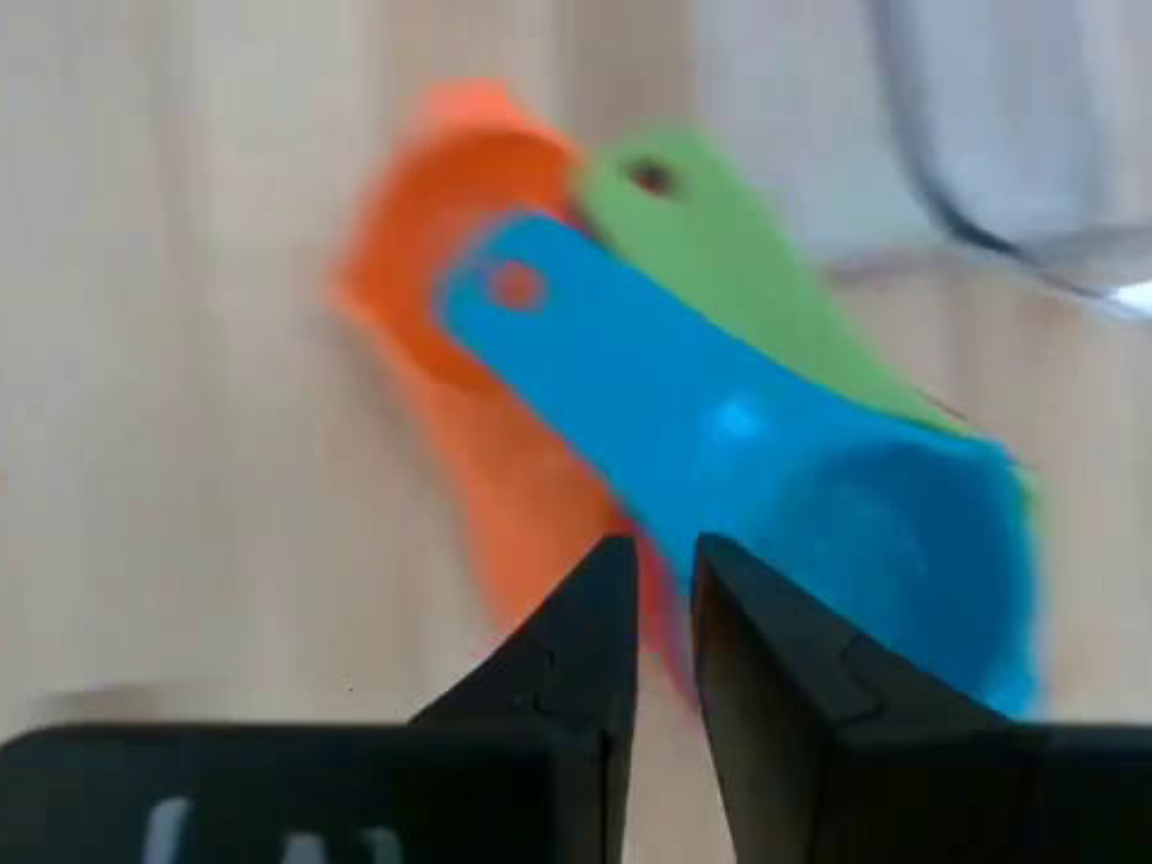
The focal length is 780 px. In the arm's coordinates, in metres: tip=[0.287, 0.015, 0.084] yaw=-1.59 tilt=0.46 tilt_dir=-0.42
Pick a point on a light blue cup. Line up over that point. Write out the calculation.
Light blue cup: pixel (867, 500)
Spot straight below the gripper: (572, 530)
Gap right in the picture: about 0.048 m
Gap up in the picture: about 0.008 m
Picture right, in the arm's axes = (cos(yaw), sin(yaw)) = (cos(-1.59), sin(-1.59)) = (-0.019, -1.000)
Picture up, in the arm's axes = (-sin(yaw), cos(yaw)) = (1.000, -0.019)
Move = gap right * picture right + gap up * picture up = 0.048 * (-0.019, -1.000) + 0.008 * (1.000, -0.019) = (0.007, -0.048) m
Target = tip + move = (0.287, 0.015) + (0.007, -0.048) = (0.294, -0.033) m
Distance to move = sqrt(0.007^2 + (-0.048)^2) = 0.049 m
Lined up to begin with (within 0.02 m)? 0.049 >= 0.02, so no
